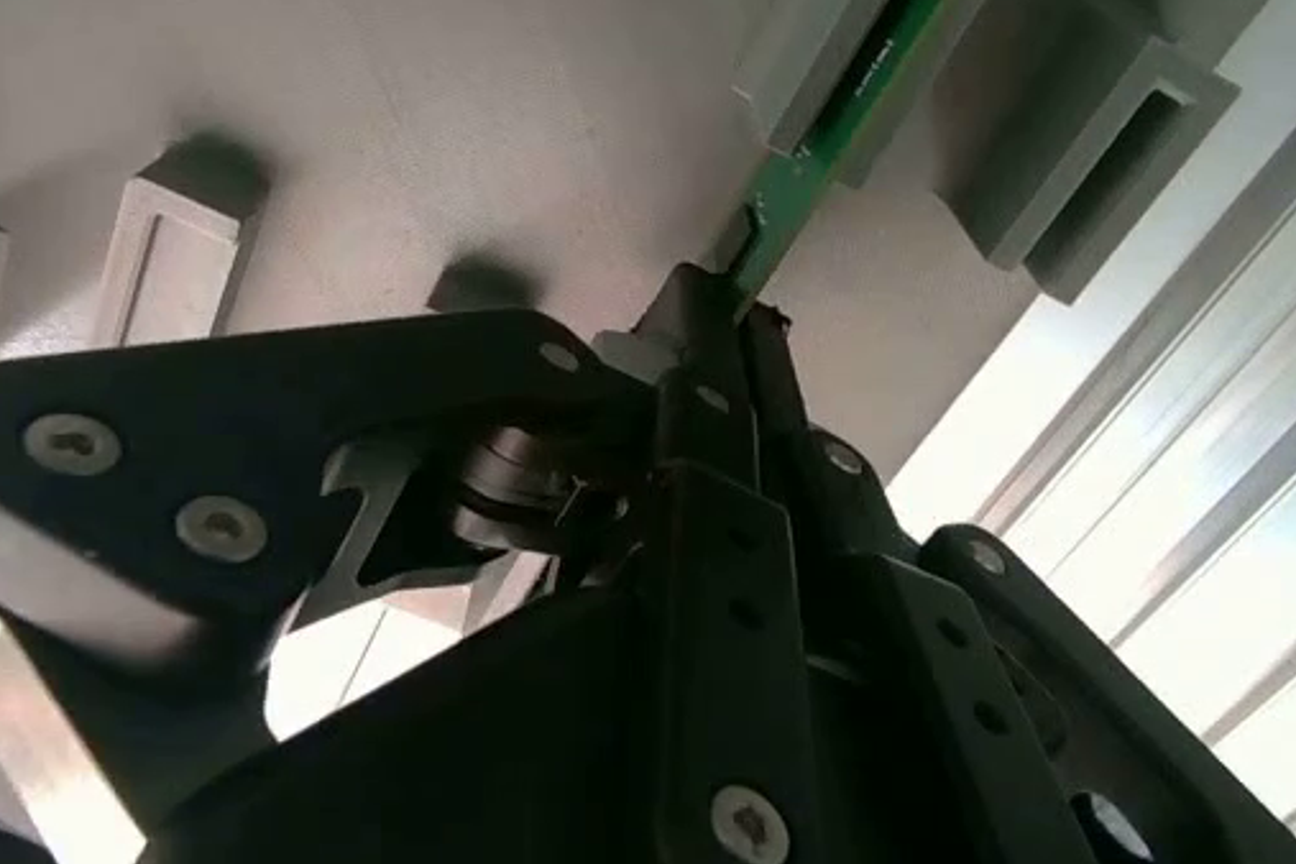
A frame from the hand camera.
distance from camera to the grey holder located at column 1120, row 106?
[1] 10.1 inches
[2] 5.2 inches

2

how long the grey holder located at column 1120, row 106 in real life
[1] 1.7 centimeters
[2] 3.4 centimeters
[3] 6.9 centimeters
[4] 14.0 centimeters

2

